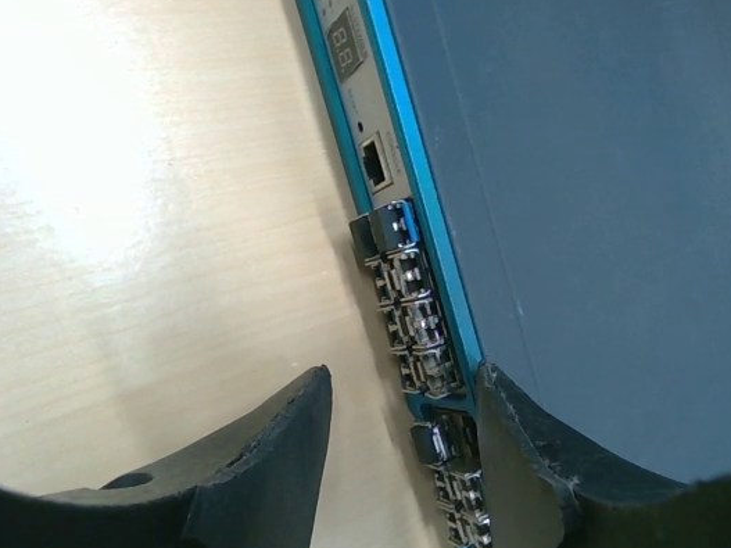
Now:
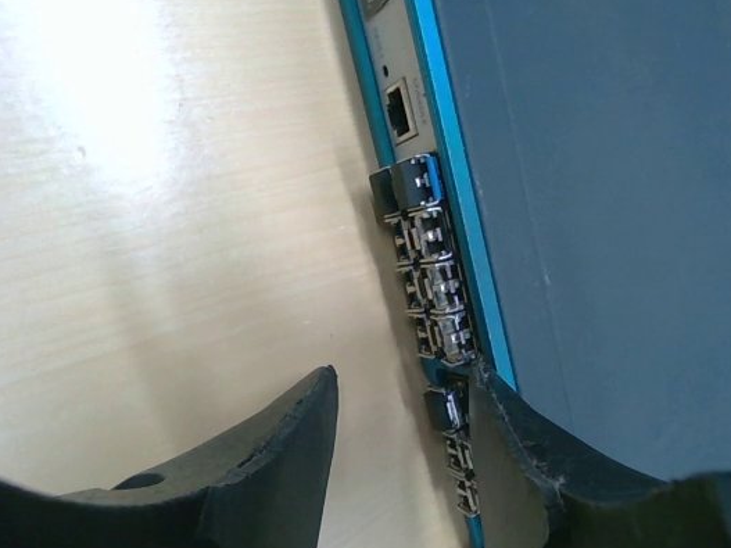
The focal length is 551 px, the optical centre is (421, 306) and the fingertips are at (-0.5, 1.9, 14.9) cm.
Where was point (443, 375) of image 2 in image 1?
[427, 409]
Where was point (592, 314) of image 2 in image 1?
[565, 342]
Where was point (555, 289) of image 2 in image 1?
[528, 320]
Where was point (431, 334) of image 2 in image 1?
[414, 370]
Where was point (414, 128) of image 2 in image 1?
[389, 177]
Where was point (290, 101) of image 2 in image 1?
[272, 158]
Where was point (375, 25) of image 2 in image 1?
[349, 86]
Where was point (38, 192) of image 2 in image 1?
[34, 249]
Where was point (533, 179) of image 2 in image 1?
[501, 219]
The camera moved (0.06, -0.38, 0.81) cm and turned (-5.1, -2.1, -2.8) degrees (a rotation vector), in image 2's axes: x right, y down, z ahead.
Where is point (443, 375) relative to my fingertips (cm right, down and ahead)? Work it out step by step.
In image 1: (427, 409)
Lens distortion: small
Without the rotation = (427, 409) rotated by (5.1, 2.1, 2.8) degrees = (443, 360)
Disparity in y = 360 - 375 = -15 px
Pixels from centre = 360 - 306 = 54 px
Depth = (focal length × move down - pixels from centre × move ahead) / disparity = (551 × (-0.38) - 54 × 0.81) / (-15) = (-209.38 - 43.74) / (-15) = -253.12 / (-15) = 16.9 cm
Right of the camera = (x - centre x) × depth / focal length = (443 - 421) × 16.9 / 551 = 0.7 cm
Down from the camera = (y - centre y) × depth / focal length = (375 - 306) × 16.9 / 551 = 2.1 cm
From the fingertips = (right, down, depth) - fingertips = (0.7, 2.1, 16.9) - (-0.5, 1.9, 14.9) = (1.2, 0.2, 2.0) cm
If I closed now, would that point be between the fingertips? maybe
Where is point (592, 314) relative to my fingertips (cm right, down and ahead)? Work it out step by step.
In image 1: (565, 342)
Lens distortion: small
Without the rotation = (565, 342) rotated by (5.1, 2.1, 2.8) degrees = (586, 301)
Disparity in y = 301 - 314 = -13 px
Pixels from centre = 301 - 306 = -5 px
Depth = (focal length × move down - pixels from centre × move ahead) / disparity = (551 × (-0.38) - (-5) × 0.81) / (-13) = (-209.38 - (-4.05)) / (-13) = -205.33 / (-13) = 15.8 cm
Right of the camera = (x - centre x) × depth / focal length = (592 - 421) × 15.8 / 551 = 4.9 cm
Down from the camera = (y - centre y) × depth / focal length = (314 - 306) × 15.8 / 551 = 0.2 cm
From the fingertips = (right, down, depth) - fingertips = (4.9, 0.2, 15.8) - (-0.5, 1.9, 14.9) = (5.4, -1.7, 0.9) cm
If I closed now, would that point be between the fingertips? no
